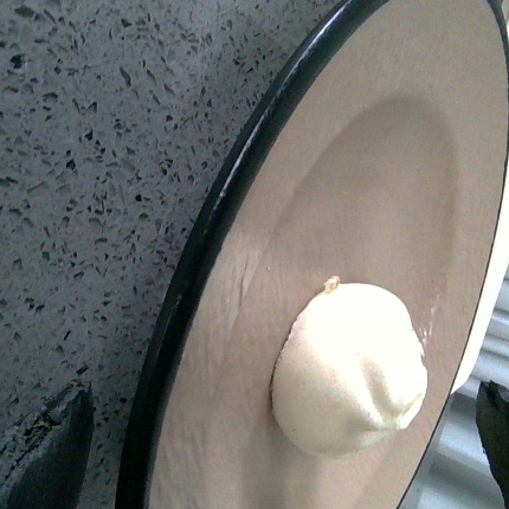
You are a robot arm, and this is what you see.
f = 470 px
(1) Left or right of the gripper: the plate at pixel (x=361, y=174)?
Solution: right
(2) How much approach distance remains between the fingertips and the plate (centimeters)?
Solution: 8.0
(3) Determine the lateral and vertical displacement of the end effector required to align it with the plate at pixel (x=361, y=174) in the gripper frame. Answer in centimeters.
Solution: right by 3.3; up by 2.4
